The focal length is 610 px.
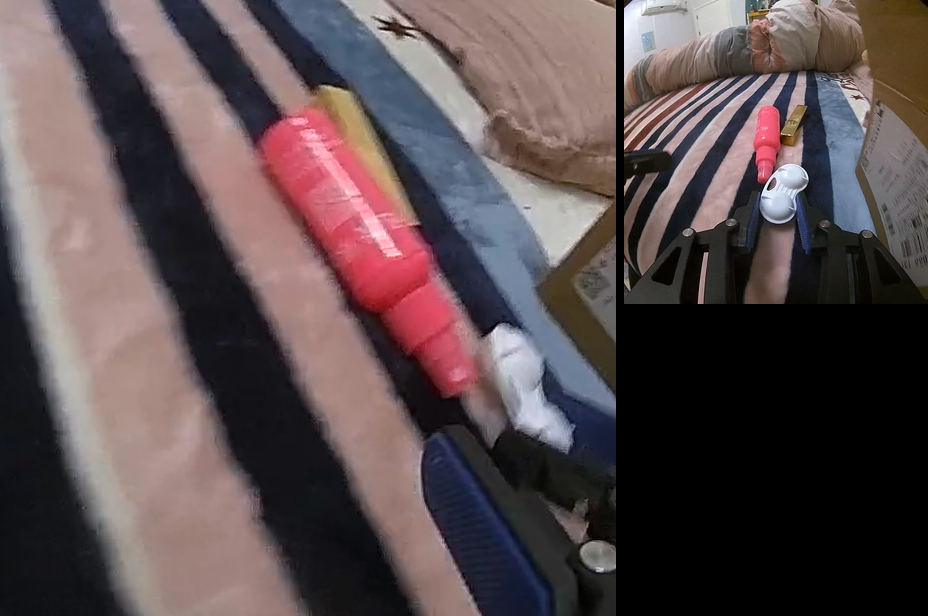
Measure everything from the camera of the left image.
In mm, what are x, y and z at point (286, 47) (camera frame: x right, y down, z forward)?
(-9, -146, 320)

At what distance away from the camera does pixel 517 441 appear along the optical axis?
0.622ft

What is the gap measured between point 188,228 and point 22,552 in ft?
0.389

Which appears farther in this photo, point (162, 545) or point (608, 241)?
point (608, 241)

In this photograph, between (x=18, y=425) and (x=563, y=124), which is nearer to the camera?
(x=18, y=425)

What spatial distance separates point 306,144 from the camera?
21.6 centimetres

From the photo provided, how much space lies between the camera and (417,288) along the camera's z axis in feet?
0.684

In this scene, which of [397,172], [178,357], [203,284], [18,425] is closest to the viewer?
[18,425]

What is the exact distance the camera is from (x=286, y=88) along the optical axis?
0.949ft

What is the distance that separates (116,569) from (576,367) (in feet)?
0.736

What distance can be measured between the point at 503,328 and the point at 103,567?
0.160 meters

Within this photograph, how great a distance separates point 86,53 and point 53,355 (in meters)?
0.154

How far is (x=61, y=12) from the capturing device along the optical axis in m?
0.244

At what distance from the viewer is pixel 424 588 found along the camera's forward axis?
0.159 meters

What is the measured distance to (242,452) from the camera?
158mm

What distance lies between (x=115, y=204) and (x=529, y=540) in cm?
15.9

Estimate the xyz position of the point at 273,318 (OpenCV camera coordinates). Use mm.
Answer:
(-11, 3, 193)

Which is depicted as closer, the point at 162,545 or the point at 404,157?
the point at 162,545

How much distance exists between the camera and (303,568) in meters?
0.146

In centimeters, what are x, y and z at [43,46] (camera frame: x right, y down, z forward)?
(-11.0, -11.1, 22.2)

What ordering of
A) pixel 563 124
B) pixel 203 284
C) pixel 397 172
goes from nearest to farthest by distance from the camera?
pixel 203 284
pixel 397 172
pixel 563 124

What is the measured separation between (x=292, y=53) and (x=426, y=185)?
10.9cm

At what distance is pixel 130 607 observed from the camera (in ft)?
0.392
